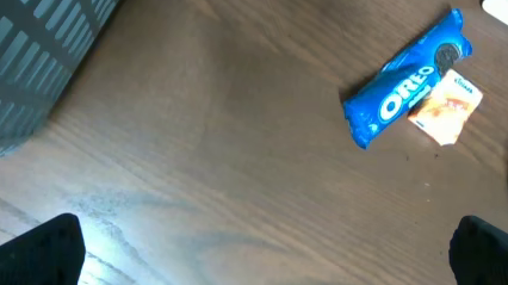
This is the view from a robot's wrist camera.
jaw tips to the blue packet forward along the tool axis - 12.2 in
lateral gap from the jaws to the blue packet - 6.1 in right
